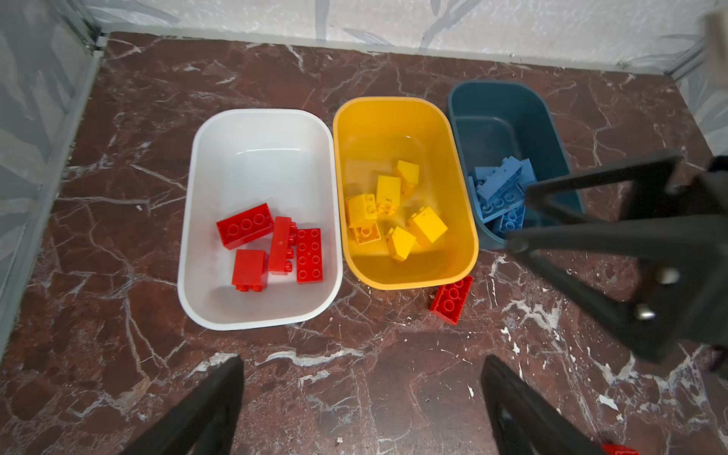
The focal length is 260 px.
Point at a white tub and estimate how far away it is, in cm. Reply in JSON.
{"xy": [258, 130], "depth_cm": 34.8}
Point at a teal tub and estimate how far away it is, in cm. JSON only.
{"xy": [496, 102], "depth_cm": 42.3}
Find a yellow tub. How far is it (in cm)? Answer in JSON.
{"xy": [389, 118], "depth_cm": 38.4}
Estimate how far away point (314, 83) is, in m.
0.43
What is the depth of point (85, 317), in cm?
28.9
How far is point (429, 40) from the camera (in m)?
0.51
